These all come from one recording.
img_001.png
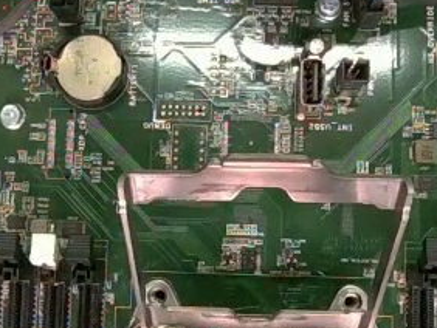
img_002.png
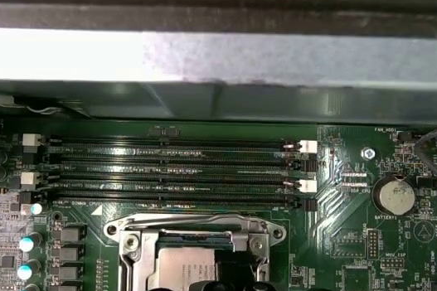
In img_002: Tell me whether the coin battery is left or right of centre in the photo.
right
